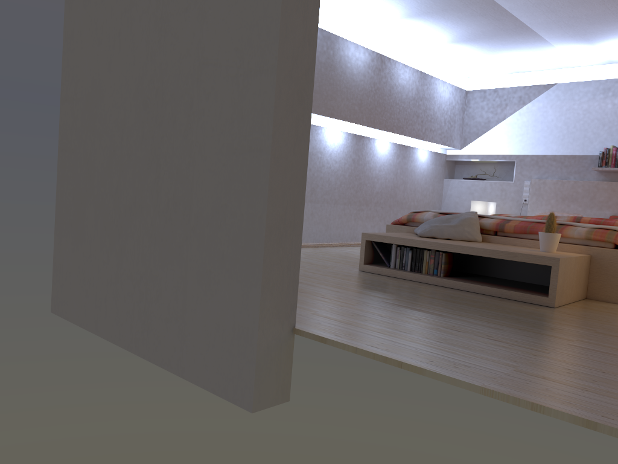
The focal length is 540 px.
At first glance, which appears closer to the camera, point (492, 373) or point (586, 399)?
point (586, 399)

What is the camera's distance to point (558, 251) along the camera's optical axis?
3.84 m

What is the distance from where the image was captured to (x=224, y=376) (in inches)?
89.9

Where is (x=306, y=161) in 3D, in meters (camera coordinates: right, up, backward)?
(-0.01, 0.29, -2.24)

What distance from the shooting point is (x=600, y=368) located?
202cm

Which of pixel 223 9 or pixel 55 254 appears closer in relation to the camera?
pixel 223 9

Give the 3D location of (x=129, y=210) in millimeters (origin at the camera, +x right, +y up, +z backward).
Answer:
(-947, 113, -2823)

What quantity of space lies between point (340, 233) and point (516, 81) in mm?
3249

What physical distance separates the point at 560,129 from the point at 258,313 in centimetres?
589

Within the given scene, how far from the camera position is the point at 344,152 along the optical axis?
608 centimetres

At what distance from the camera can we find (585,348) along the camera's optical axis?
2.31m

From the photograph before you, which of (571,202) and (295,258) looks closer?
(295,258)

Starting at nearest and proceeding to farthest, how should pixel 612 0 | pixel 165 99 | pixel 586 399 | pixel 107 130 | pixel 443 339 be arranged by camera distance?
pixel 586 399 < pixel 443 339 < pixel 165 99 < pixel 107 130 < pixel 612 0

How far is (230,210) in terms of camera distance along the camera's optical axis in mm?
2255

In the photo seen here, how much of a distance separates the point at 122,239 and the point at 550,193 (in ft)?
18.3

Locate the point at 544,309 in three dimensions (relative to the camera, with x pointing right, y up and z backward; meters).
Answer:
(1.40, -0.46, -3.19)

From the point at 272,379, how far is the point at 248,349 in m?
0.17

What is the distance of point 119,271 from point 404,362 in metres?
1.70

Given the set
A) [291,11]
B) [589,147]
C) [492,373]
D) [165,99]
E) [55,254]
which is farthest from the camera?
[589,147]

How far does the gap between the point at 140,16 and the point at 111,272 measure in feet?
4.48

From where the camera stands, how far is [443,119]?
7.18 meters

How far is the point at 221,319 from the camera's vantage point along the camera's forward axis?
2296 mm

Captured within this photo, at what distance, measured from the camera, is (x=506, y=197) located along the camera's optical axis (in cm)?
717
